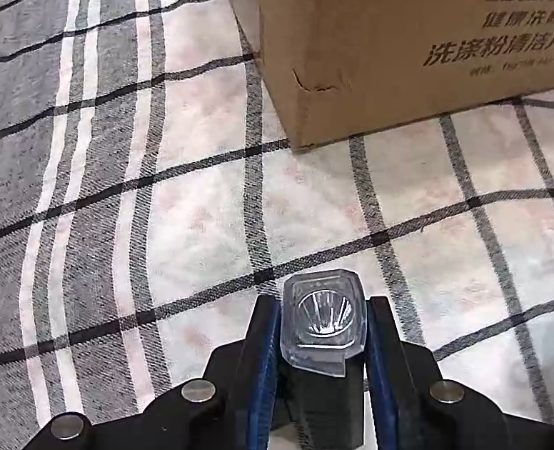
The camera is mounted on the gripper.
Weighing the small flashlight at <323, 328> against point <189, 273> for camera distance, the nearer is the small flashlight at <323, 328>.
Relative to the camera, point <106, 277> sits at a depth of 17.7 cm.
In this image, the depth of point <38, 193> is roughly 18.9 cm.
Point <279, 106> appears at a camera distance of 19.3 cm.
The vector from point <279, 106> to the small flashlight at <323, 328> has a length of 11.9 cm.
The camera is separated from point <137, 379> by 16.2 cm.
